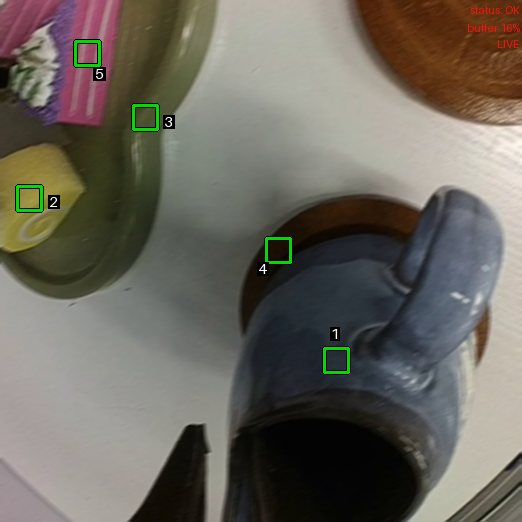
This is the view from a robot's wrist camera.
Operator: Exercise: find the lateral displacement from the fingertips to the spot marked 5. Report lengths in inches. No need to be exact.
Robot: Left 3 inches
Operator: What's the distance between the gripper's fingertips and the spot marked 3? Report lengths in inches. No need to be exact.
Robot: 5 inches
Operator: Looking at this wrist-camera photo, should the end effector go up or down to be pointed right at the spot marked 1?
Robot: Up
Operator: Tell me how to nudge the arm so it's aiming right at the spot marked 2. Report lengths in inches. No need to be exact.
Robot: Left 4 inches, then up 1 inch
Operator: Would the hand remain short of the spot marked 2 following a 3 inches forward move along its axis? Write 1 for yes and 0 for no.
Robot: 1
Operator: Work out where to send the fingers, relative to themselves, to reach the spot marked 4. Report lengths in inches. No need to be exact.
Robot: Right 1 inch, then up 0 inches, then forward 3 inches
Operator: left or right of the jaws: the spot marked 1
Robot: Right
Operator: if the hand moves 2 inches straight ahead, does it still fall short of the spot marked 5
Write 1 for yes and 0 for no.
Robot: 1
